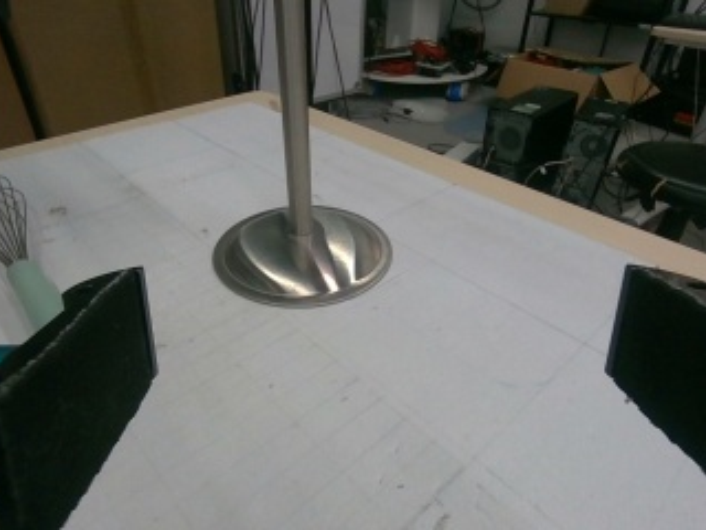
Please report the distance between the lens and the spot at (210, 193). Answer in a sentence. I'd estimate 48.8 cm.
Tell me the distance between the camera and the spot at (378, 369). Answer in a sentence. The depth is 29.8 cm.
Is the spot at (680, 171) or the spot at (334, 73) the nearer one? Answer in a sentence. The spot at (680, 171) is nearer.
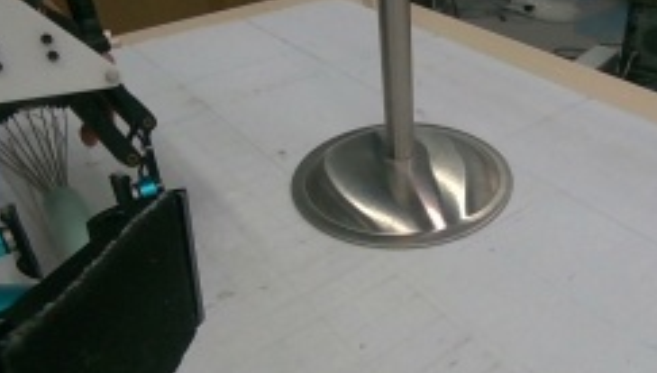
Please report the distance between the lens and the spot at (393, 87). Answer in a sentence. I'd estimate 35.5 cm.
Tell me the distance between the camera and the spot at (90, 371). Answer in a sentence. The depth is 6.9 cm.
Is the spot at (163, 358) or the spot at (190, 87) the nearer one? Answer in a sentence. The spot at (163, 358) is nearer.
